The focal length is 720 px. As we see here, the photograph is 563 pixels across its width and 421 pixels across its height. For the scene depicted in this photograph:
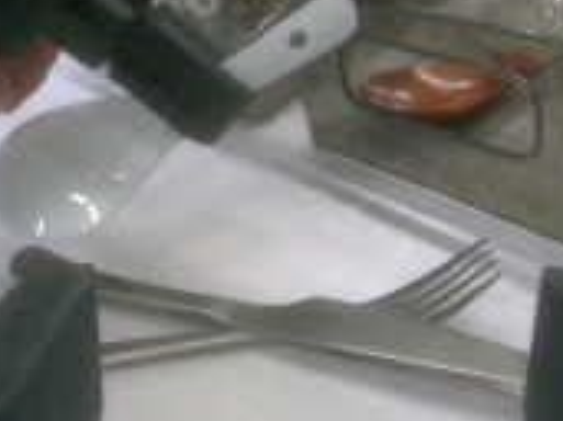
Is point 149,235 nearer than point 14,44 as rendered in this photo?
No

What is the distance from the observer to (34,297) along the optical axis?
87mm

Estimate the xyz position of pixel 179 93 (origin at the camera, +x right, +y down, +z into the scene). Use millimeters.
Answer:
(-31, -35, 219)

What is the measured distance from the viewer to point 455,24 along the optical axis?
0.760ft

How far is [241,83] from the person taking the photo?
221 millimetres

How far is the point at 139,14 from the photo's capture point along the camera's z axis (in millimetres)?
216

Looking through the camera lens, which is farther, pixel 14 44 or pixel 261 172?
pixel 261 172

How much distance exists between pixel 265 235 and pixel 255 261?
0.02m

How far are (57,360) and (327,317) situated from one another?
0.521ft

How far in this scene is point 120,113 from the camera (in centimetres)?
24.0

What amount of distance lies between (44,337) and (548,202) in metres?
0.20

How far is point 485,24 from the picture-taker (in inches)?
8.87

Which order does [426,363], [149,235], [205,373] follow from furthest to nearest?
[149,235], [205,373], [426,363]

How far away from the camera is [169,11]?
22.2 cm

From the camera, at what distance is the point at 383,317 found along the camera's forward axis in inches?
8.84

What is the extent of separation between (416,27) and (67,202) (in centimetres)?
13.0

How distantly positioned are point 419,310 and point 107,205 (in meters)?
0.11

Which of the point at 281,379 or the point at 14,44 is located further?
the point at 281,379

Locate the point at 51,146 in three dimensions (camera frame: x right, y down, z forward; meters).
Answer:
(-0.077, -0.021, 0.237)

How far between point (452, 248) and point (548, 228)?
0.109 ft

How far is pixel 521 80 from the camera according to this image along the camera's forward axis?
0.23 meters

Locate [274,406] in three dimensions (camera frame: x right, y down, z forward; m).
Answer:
(-0.002, 0.062, 0.222)

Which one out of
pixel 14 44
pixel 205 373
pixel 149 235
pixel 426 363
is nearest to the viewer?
pixel 14 44
